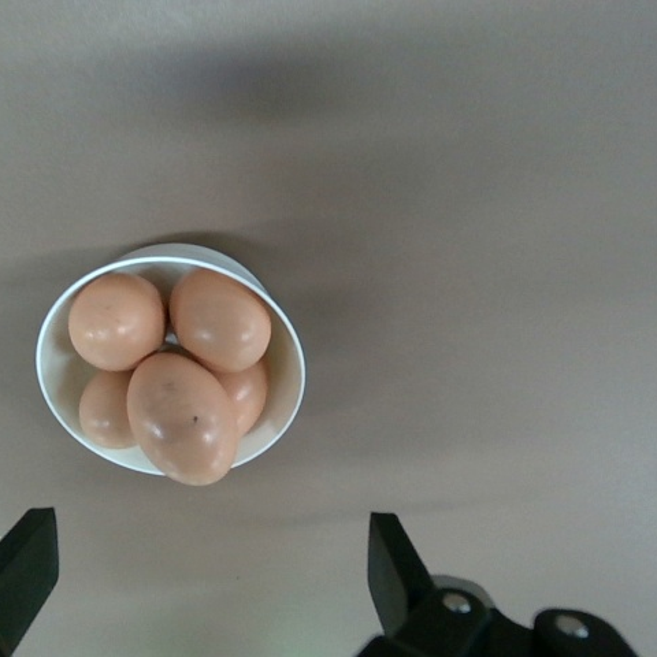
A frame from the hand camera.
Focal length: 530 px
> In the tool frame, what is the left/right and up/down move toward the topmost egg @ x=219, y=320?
left by 0.002 m / up by 0.057 m
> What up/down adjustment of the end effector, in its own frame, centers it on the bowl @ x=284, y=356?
up by 0.038 m
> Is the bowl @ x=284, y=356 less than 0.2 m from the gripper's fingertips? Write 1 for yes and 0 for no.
1
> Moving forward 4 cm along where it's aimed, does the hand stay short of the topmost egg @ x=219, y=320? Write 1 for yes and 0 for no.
1
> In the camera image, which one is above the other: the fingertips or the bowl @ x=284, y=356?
the bowl @ x=284, y=356
